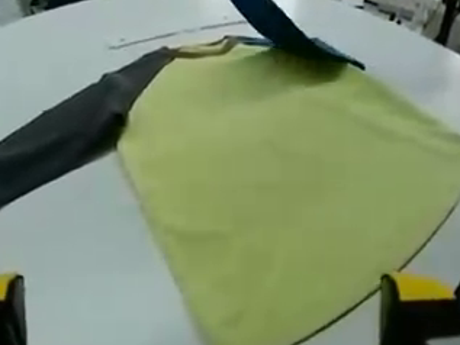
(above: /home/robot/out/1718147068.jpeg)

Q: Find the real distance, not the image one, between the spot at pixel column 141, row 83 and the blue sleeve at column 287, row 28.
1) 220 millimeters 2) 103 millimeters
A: 1) 220 millimeters
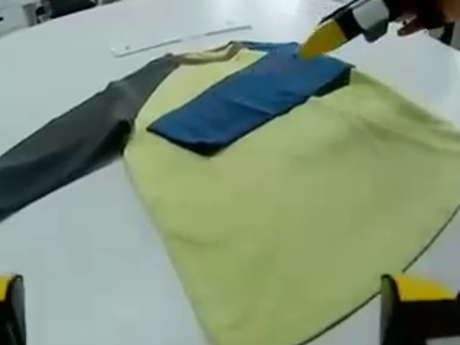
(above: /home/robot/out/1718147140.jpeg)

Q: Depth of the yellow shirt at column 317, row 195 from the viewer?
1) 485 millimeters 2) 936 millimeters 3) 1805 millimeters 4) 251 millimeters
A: 4) 251 millimeters
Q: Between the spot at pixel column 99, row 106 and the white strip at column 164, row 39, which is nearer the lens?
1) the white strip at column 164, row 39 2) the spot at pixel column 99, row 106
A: 2) the spot at pixel column 99, row 106
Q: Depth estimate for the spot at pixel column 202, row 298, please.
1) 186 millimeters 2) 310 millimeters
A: 1) 186 millimeters
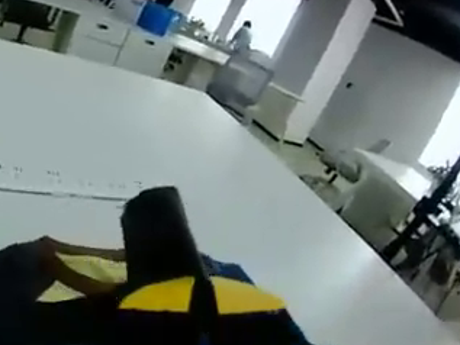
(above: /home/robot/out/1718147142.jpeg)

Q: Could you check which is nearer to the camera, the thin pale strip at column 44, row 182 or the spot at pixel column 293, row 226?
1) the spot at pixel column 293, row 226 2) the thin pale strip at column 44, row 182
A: 2) the thin pale strip at column 44, row 182
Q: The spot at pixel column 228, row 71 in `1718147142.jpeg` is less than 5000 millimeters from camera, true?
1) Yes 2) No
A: 1) Yes
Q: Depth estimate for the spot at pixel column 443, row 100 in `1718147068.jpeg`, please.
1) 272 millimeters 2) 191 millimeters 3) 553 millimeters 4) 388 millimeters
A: 4) 388 millimeters
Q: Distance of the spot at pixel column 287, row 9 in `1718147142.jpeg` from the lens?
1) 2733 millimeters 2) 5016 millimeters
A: 2) 5016 millimeters
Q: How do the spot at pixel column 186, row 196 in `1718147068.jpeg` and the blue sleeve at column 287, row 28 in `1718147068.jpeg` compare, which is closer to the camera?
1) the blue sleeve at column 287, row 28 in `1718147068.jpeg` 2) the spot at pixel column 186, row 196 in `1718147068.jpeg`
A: 2) the spot at pixel column 186, row 196 in `1718147068.jpeg`
